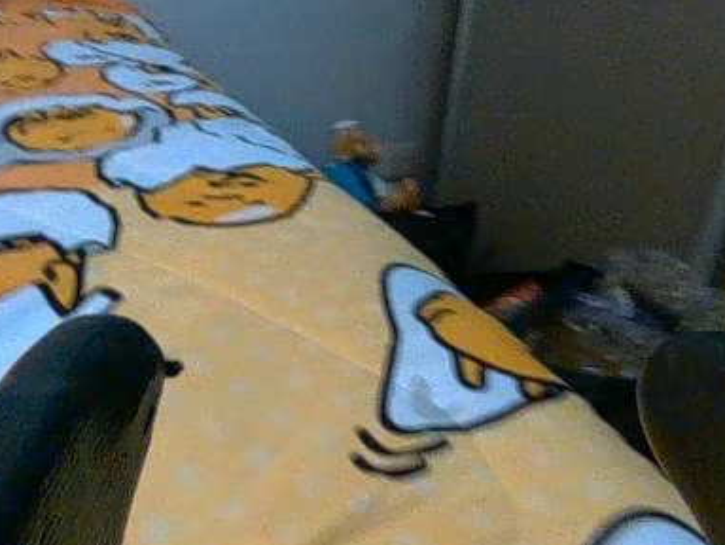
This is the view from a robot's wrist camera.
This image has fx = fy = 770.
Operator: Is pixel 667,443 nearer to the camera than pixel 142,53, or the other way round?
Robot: pixel 667,443
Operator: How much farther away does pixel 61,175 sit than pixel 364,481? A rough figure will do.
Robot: around 0.24 metres
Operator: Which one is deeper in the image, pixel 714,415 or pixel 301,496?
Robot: pixel 301,496
